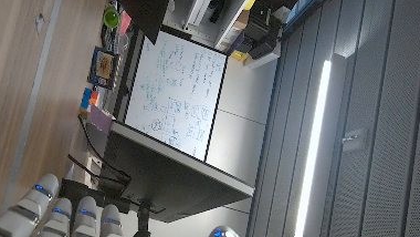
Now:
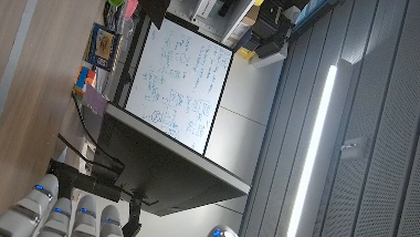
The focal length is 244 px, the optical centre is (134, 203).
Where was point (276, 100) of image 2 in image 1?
[274, 98]
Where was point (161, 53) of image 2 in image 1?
[157, 64]
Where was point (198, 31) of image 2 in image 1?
[191, 39]
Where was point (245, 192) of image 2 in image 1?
[249, 194]
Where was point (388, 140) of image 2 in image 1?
[388, 130]
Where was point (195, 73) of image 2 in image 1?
[190, 80]
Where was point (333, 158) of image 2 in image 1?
[335, 152]
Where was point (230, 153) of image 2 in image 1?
[231, 154]
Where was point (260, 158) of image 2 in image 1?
[262, 157]
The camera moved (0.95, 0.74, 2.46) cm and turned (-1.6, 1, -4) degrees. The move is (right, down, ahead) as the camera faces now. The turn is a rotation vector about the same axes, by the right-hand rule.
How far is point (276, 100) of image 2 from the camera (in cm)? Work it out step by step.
In image 1: (274, 98)
Lens distortion: small, but non-square pixels can throw off triangulation
Depth ≈ 252.2 cm
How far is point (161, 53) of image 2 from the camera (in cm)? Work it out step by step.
In image 1: (157, 64)
Lens distortion: small, but non-square pixels can throw off triangulation
Depth ≈ 203.4 cm
